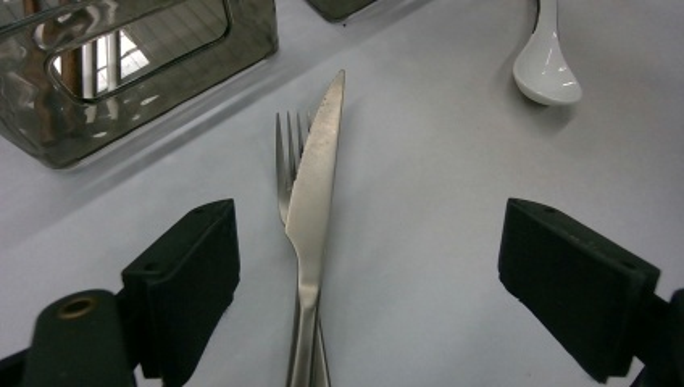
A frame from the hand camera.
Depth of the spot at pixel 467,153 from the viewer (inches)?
approximately 8.3 inches

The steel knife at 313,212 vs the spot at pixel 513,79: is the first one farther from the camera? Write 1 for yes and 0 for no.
0

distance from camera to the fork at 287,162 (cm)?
approximately 19.8 centimeters

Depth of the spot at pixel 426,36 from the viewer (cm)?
approximately 24.7 centimeters

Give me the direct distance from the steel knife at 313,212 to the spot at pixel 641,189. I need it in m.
approximately 0.199 meters

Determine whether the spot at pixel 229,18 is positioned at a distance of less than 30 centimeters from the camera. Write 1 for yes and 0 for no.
1

